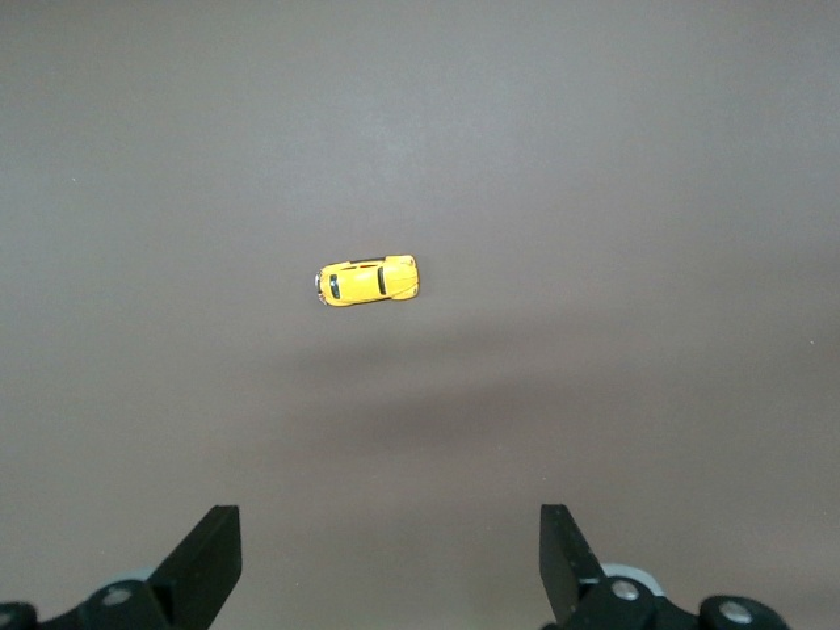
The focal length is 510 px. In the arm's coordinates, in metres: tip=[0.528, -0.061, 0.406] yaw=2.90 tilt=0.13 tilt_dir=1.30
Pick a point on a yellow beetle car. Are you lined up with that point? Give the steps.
Yellow beetle car: pixel (348, 282)
Where the gripper would land: (416, 296)
Offset right in the image ≈ -0.069 m
Offset up in the image ≈ 0.021 m
Image right, in the arm's axes = (cos(yaw), sin(yaw)) = (cos(2.90), sin(2.90)) = (-0.971, 0.239)
Image up, in the arm's axes = (-sin(yaw), cos(yaw)) = (-0.239, -0.971)
Move = offset right · image right + offset up · image up = -0.069 · (-0.971, 0.239) + 0.021 · (-0.239, -0.971) = (0.062, -0.037) m
Target = tip + move = (0.528, -0.061) + (0.062, -0.037) = (0.590, -0.098) m
Length of the move = √(0.062² + (-0.037)²) = 0.072 m
Lined up (within 0.02 m)? 0.072 ≥ 0.02, so no
